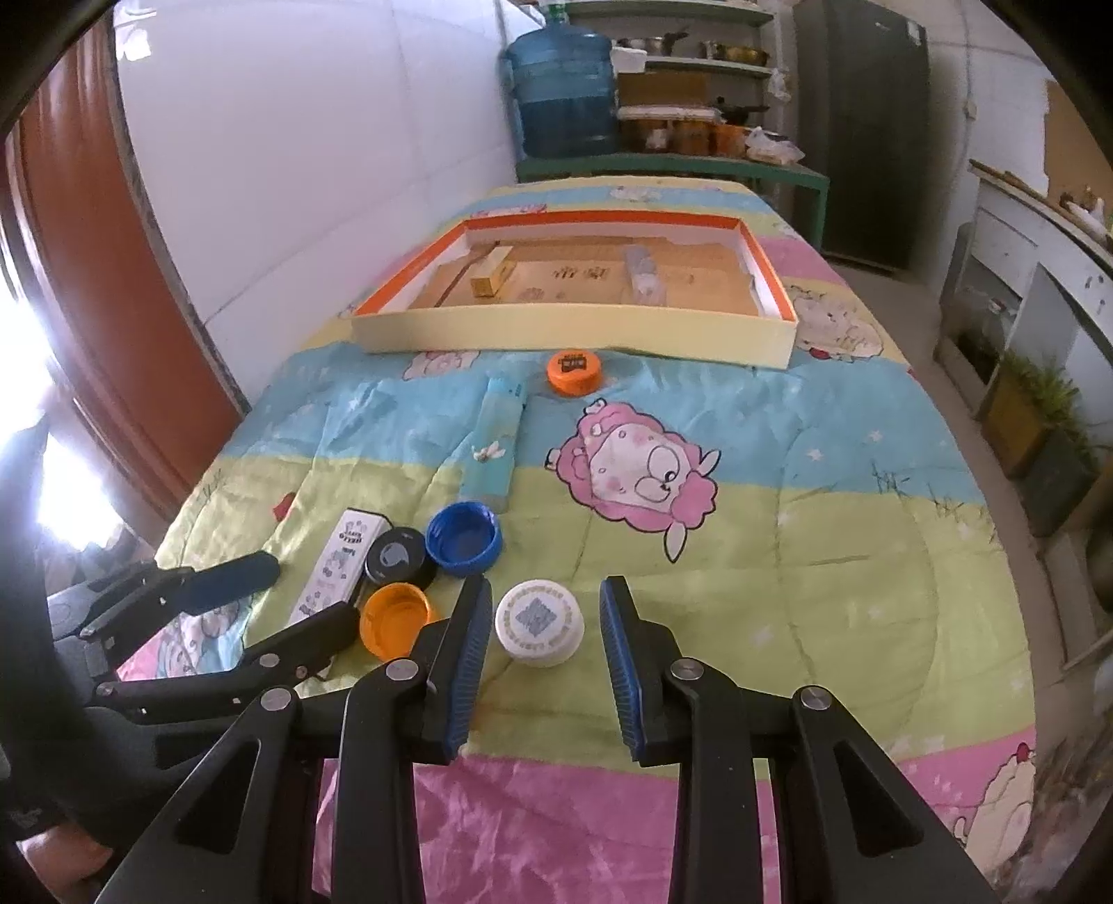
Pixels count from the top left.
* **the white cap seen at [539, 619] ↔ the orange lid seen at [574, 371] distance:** 13.8 centimetres
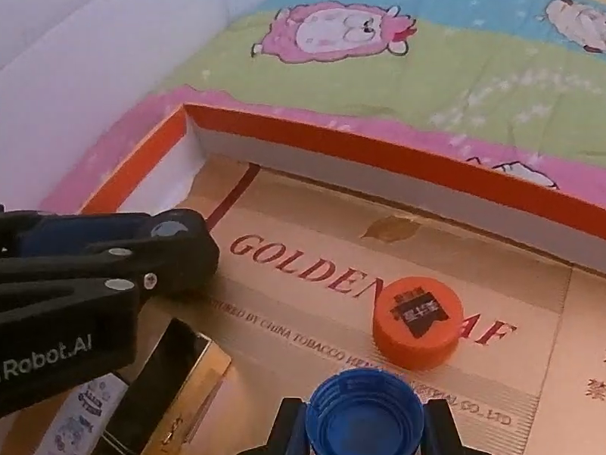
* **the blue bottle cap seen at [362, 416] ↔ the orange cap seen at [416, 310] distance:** 4.2 centimetres
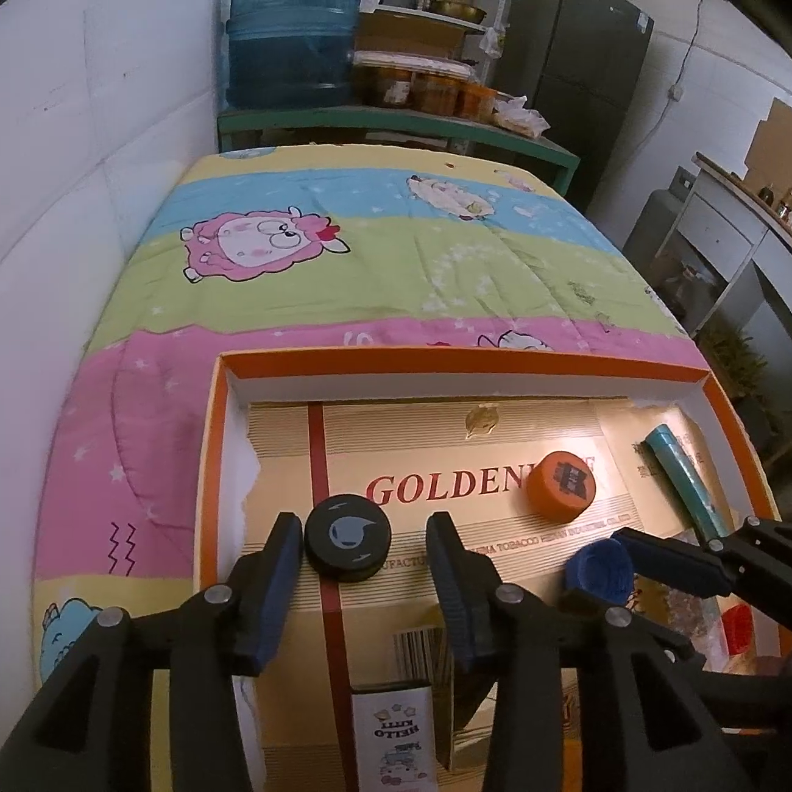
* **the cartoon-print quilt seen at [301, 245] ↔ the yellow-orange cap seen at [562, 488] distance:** 21.9 centimetres
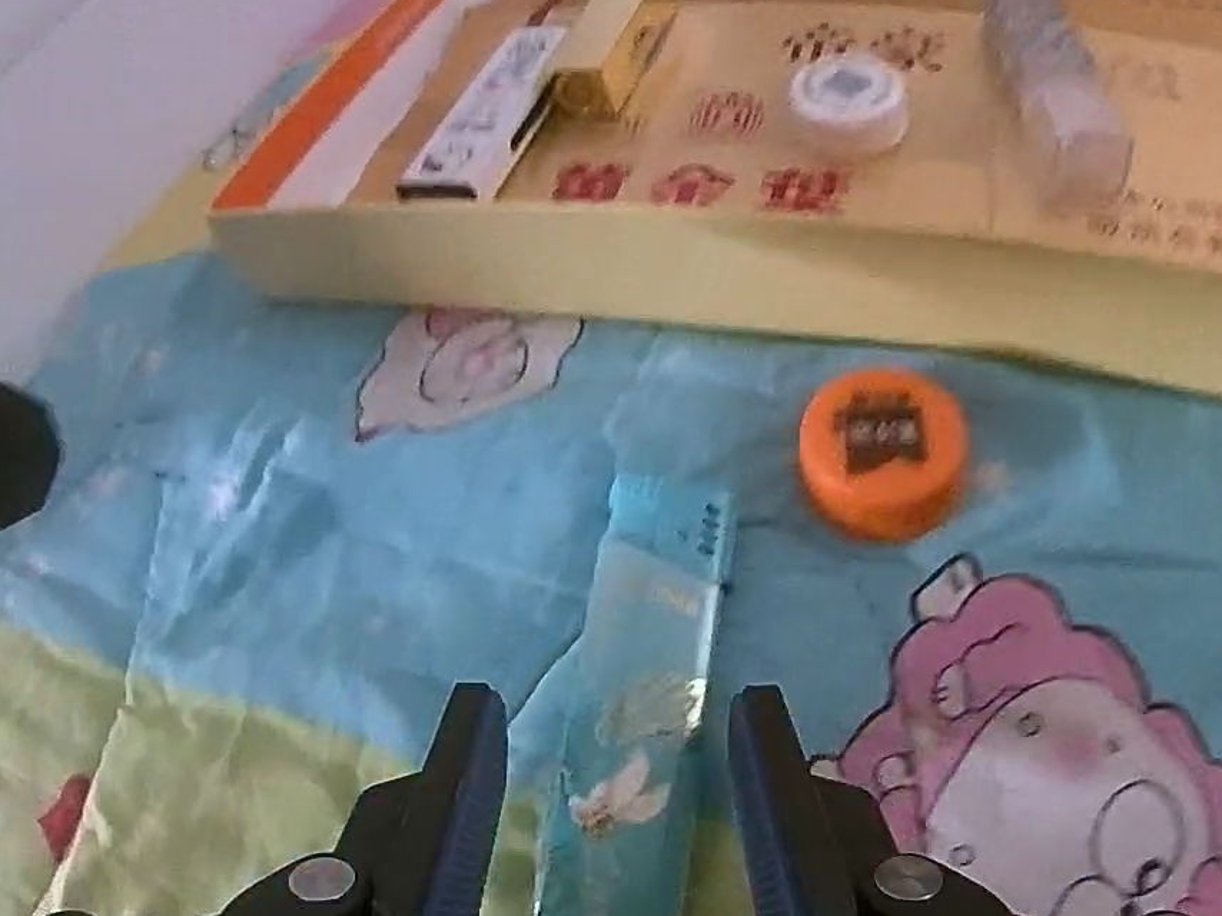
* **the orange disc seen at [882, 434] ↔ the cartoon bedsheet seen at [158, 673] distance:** 15.1 centimetres
